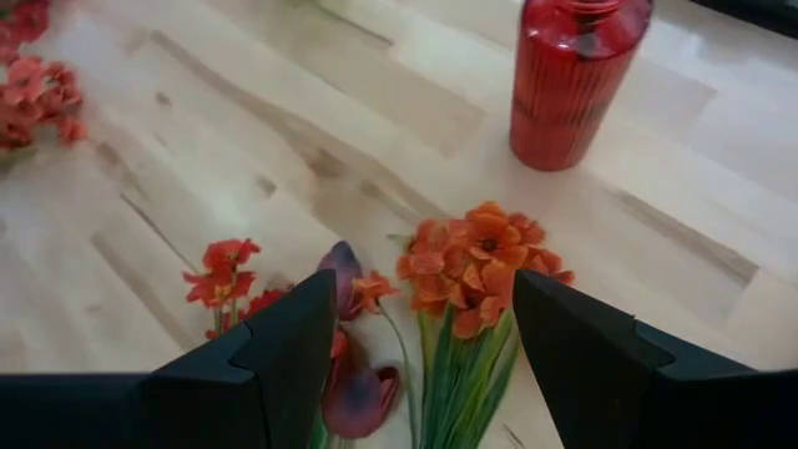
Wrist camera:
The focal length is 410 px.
(1) Which of the red vase or the orange flower at (496, 245) would a wiper moving downward from the image's top border reach sooner?
Solution: The red vase.
(2) Suppose a hand presses on the camera-view right side of the red vase and shoves it sideways; will the red vase go away from the gripper or toward the gripper?
Solution: Toward the gripper.
(3) If an object at the centre and the red vase were listed from left to right, would the red vase be listed before or after the centre object?
Solution: After.
